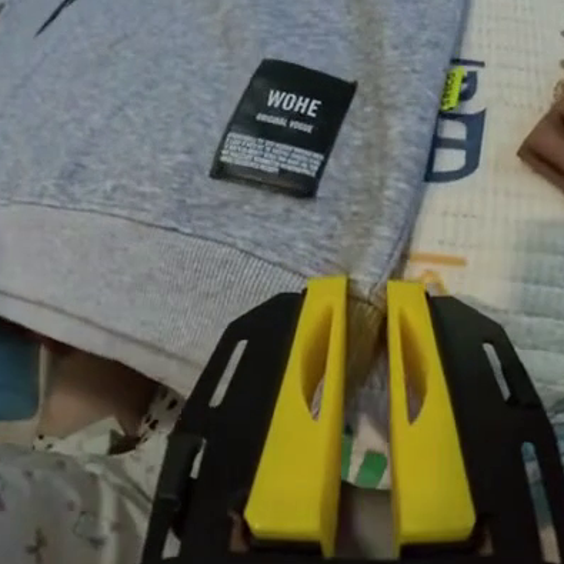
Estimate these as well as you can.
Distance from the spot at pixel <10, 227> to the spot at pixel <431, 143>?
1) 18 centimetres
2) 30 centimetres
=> 2)
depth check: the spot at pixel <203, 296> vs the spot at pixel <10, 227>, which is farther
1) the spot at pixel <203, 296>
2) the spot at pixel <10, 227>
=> 2)
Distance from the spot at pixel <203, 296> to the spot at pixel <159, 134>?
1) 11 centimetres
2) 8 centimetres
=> 1)
